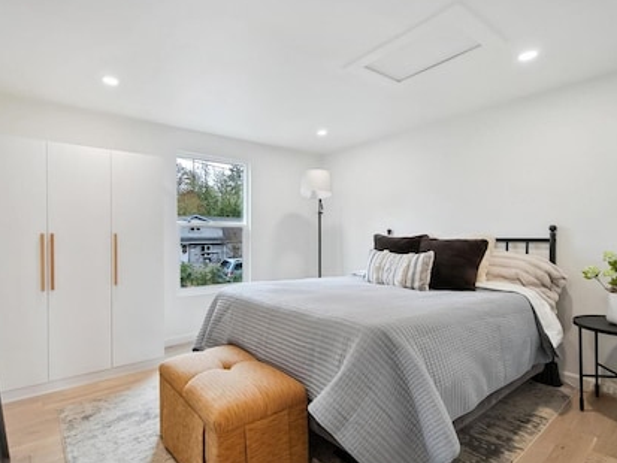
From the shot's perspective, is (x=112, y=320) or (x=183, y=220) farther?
(x=183, y=220)

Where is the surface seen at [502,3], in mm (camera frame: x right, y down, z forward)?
(985, -1151, 1917)

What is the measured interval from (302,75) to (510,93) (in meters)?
1.74

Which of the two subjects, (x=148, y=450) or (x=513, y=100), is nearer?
(x=148, y=450)

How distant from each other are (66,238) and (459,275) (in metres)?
2.99

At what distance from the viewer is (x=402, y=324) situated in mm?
1659

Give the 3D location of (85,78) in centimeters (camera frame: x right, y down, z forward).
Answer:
(-164, -111, 260)

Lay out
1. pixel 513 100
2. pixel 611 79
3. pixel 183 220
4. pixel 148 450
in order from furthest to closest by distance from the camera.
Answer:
pixel 183 220, pixel 513 100, pixel 611 79, pixel 148 450

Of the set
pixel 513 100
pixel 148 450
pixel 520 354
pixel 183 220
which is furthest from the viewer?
pixel 183 220

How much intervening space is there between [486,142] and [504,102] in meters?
0.35

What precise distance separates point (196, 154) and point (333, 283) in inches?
83.5

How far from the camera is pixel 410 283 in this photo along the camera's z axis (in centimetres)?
276

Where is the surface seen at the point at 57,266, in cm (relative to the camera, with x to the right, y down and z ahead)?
(-189, 27, 258)

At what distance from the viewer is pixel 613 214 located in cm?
265

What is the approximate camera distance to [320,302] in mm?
2125

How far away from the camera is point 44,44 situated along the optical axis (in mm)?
2170

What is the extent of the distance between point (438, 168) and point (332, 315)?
2.50 meters

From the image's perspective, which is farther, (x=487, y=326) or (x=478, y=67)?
(x=478, y=67)

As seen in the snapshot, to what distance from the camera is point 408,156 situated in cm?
399

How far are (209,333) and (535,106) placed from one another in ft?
10.4

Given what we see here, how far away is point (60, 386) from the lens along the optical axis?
2559 millimetres

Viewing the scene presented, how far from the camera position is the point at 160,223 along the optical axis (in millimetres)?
3084

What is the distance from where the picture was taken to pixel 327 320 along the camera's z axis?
1.76 m
